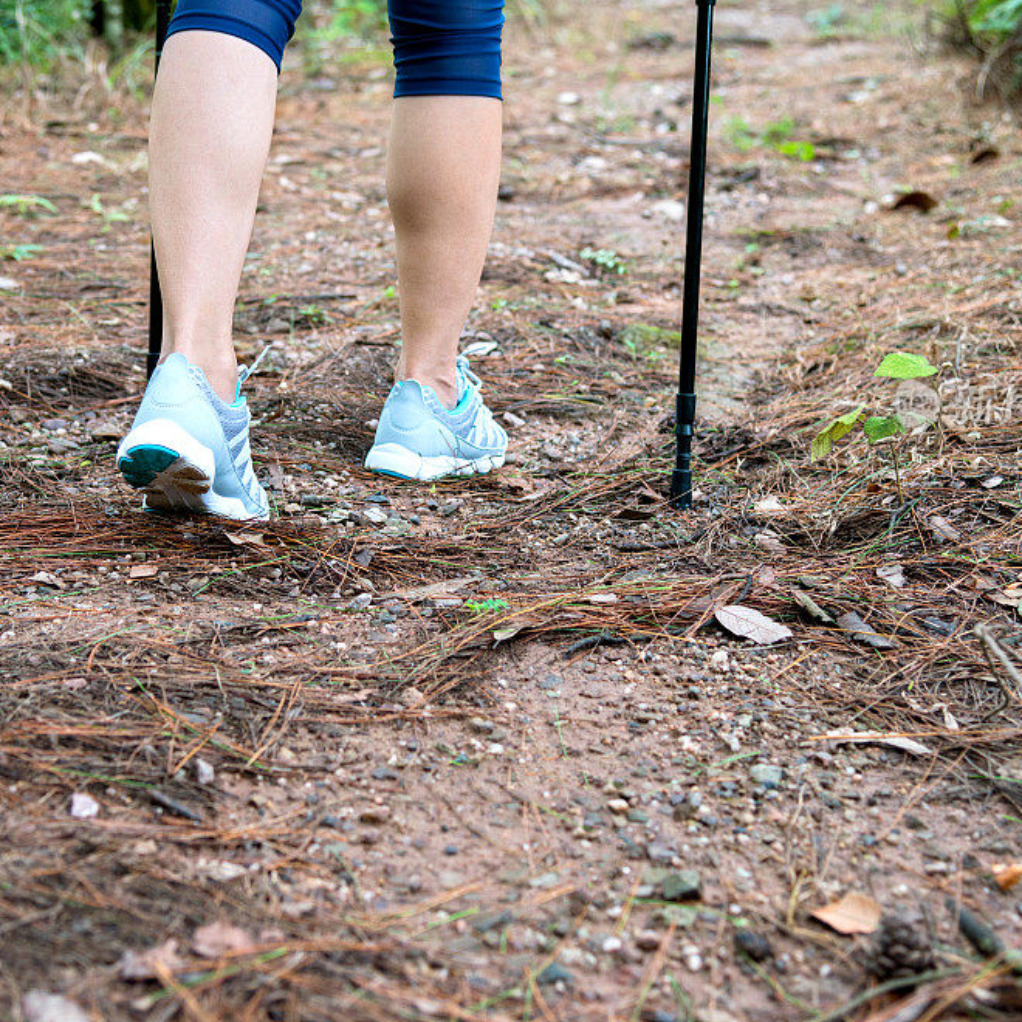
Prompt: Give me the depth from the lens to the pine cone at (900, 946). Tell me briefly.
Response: Around 104cm.

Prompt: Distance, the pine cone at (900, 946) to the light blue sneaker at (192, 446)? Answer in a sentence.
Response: I get 63cm.

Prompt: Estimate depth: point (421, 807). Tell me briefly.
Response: Approximately 114cm.

